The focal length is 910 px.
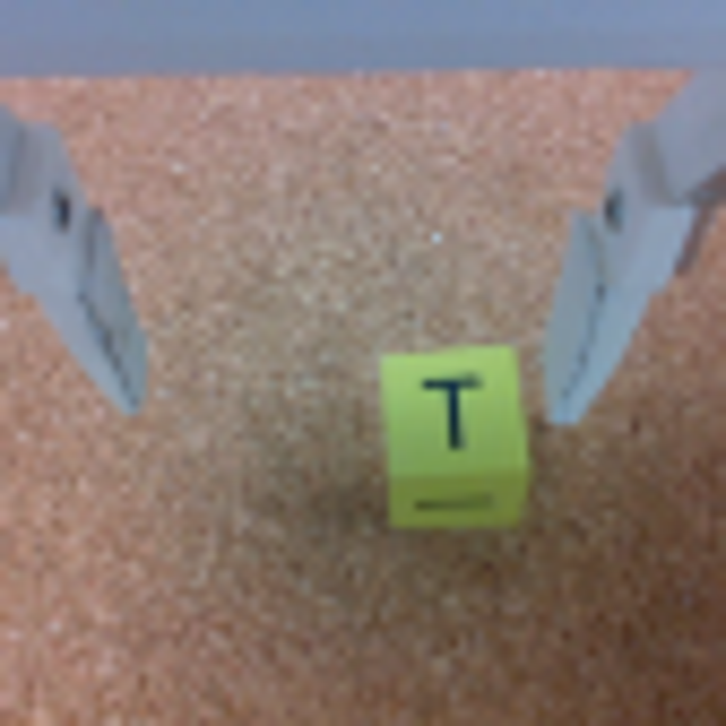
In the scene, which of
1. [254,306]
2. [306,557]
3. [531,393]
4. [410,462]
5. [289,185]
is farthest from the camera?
[289,185]

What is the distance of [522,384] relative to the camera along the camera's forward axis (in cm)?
26.9

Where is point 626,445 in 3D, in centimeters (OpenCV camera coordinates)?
(7.2, 2.3, 25.6)

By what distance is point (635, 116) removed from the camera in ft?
1.071

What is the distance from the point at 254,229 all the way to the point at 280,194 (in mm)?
17

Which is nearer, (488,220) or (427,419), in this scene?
(427,419)

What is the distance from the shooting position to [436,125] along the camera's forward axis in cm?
32.8

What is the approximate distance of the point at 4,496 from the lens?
254mm

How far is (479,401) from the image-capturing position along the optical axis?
0.740 ft

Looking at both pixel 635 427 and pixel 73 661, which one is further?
pixel 635 427

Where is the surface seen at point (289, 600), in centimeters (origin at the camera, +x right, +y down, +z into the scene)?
(-2.1, 6.1, 23.6)

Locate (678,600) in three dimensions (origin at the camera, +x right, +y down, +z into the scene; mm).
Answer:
(78, 60, 232)

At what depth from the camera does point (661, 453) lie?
25.5 cm

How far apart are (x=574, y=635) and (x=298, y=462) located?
0.285 ft

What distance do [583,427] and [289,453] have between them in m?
0.084

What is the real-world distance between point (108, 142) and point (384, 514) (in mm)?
175

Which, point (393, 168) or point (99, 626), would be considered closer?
point (99, 626)

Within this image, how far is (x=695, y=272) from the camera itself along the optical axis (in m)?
0.288

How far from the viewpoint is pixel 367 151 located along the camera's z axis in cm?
32.2

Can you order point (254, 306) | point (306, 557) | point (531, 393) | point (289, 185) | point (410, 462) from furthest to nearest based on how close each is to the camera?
point (289, 185)
point (254, 306)
point (531, 393)
point (306, 557)
point (410, 462)

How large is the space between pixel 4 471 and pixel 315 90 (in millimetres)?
176

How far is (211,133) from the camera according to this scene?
12.95 inches

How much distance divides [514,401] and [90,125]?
199 mm
